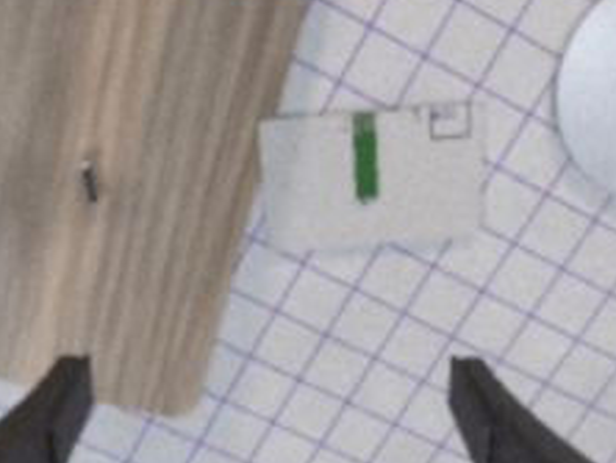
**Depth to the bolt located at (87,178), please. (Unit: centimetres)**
28.5 centimeters

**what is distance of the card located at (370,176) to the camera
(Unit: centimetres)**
29.5 centimeters

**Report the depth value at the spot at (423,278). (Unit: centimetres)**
31.4 centimeters

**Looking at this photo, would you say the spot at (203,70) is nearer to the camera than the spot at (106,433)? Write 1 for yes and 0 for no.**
1

